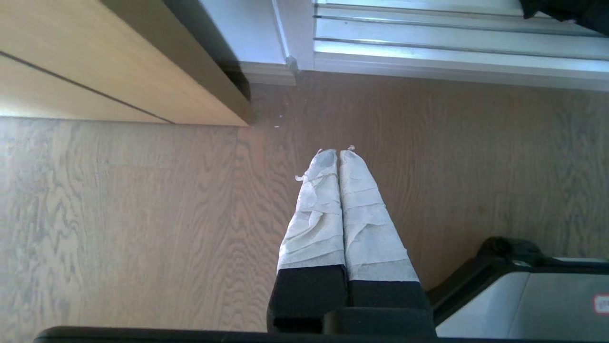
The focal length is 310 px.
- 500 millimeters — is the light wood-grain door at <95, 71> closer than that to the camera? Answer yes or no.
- Yes.
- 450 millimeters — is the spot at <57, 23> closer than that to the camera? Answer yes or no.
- Yes.
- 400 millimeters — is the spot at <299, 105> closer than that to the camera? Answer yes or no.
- No.
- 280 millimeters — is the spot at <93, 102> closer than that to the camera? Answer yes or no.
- No.
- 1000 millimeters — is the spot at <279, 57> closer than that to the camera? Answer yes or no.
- Yes.
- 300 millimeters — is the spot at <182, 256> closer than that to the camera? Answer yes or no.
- No.
